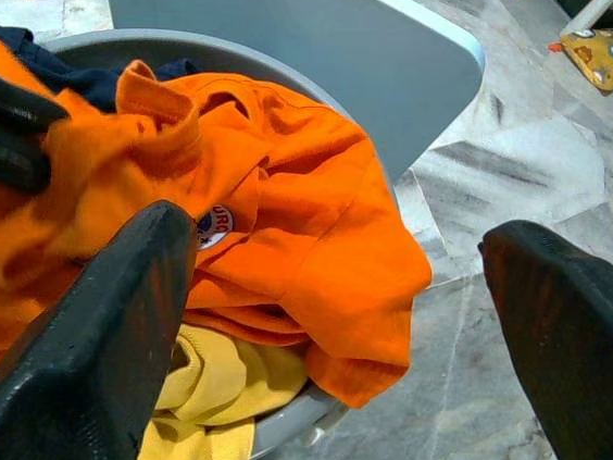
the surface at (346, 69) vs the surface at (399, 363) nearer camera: surface at (399, 363)
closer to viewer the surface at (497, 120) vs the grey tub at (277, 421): grey tub at (277, 421)
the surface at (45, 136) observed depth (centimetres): 17.6
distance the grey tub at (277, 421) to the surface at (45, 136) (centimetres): 18.1
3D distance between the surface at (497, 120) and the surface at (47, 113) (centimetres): 133.1
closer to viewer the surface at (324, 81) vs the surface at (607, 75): surface at (324, 81)
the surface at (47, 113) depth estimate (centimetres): 17.4
